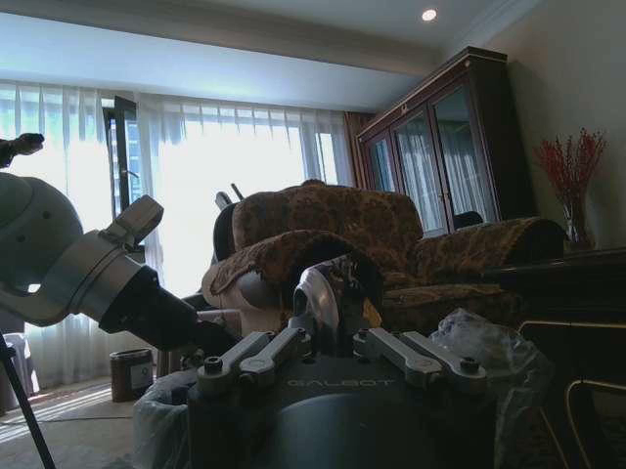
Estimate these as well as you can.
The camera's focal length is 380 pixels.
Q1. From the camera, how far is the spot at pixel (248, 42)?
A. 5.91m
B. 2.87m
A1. B.

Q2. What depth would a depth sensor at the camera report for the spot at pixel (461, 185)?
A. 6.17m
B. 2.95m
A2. B.

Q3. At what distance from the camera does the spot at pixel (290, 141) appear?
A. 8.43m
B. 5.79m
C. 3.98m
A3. C.

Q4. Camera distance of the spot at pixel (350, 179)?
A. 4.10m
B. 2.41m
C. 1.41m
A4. A.

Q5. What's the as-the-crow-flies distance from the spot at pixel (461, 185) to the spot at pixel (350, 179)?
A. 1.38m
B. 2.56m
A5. A.

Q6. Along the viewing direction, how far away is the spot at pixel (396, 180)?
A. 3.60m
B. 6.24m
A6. A.

